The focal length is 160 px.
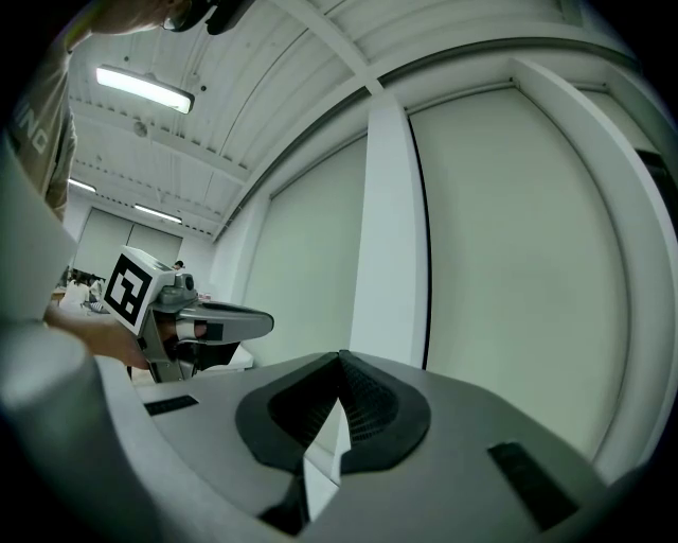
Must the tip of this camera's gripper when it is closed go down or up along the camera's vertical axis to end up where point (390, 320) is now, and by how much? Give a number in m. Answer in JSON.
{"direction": "down", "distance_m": 0.095}

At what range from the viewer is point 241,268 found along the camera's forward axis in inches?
62.12

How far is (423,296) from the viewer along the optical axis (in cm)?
47.8

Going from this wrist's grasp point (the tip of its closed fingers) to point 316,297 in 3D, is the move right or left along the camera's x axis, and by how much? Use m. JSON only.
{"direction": "left", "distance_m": 0.125}

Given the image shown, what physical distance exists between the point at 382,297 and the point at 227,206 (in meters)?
3.371

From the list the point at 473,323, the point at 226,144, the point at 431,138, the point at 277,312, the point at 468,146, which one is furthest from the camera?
the point at 226,144

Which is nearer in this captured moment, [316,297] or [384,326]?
[384,326]

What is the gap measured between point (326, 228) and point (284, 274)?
47.5cm

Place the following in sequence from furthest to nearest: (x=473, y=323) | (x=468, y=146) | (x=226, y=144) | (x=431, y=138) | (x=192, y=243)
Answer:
1. (x=192, y=243)
2. (x=226, y=144)
3. (x=431, y=138)
4. (x=468, y=146)
5. (x=473, y=323)

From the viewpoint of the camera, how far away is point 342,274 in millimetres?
796

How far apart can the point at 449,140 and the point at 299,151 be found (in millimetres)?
1214

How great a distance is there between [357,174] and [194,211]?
3.563 metres

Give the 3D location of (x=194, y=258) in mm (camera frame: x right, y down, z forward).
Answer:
(-3849, -331, 3380)

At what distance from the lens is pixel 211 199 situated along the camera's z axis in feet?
7.915

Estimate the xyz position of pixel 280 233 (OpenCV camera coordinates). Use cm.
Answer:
(-54.0, -33.4, 138.1)

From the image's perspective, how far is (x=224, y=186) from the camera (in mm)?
2071

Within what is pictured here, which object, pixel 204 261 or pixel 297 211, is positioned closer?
pixel 297 211

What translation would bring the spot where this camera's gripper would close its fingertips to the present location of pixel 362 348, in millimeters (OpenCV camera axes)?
(80, 196, 375)

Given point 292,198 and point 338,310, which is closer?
point 338,310

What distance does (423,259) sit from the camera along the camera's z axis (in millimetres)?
498

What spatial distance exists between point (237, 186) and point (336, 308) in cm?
252.6

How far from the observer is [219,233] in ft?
10.758

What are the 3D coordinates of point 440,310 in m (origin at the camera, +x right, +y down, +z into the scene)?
(0.347, 0.137, 0.495)

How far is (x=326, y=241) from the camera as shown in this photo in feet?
3.089

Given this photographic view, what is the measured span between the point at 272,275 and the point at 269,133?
1487mm

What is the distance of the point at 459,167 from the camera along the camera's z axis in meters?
0.529

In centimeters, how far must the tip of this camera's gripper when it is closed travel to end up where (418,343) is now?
44.7
